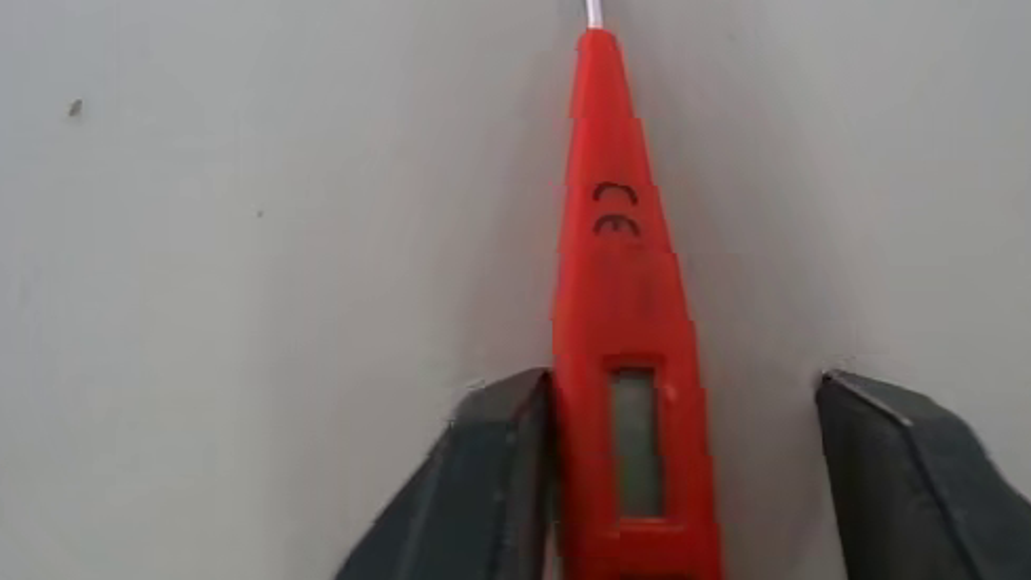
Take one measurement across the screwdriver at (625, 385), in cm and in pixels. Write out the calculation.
Physical size ~ 1.6 cm
Edges: (554, 390), (699, 380)
Size in pixels = sqrt((699 - 554)**2 + (390 - 380)**2) = 145 px
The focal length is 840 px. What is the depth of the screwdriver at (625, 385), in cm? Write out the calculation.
Depth = focal length * physical size / size in pixels = 840 * 1.6 / 145 = 9.3 cm
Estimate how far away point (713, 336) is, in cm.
10.1
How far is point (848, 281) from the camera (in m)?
0.11
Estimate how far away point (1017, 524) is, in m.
0.07
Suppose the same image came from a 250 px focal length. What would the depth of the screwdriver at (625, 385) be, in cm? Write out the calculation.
Depth = focal length * physical size / size in pixels = 250 * 1.6 / 145 = 2.8 cm
